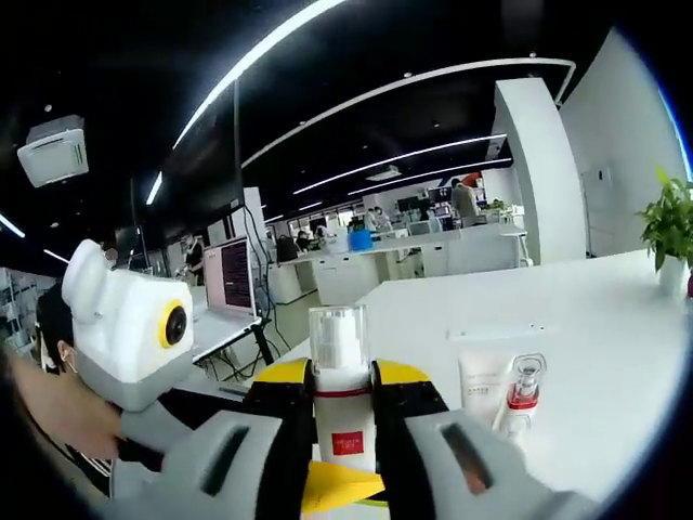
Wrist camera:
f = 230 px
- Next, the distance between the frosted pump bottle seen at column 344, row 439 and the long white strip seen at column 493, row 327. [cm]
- 58.1 cm.
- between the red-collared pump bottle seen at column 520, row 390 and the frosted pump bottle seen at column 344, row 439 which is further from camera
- The red-collared pump bottle.
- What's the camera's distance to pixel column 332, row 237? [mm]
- 3176 mm.
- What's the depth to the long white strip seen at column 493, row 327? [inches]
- 19.6 in.
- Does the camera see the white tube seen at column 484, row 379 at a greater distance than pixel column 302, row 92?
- No.
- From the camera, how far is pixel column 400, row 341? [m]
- 0.586 m.
